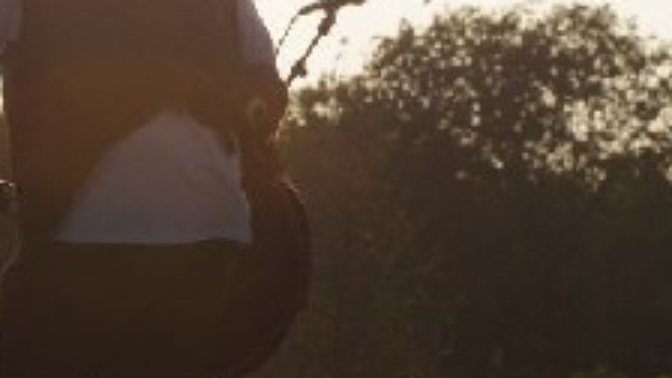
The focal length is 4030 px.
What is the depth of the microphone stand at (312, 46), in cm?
1204.3
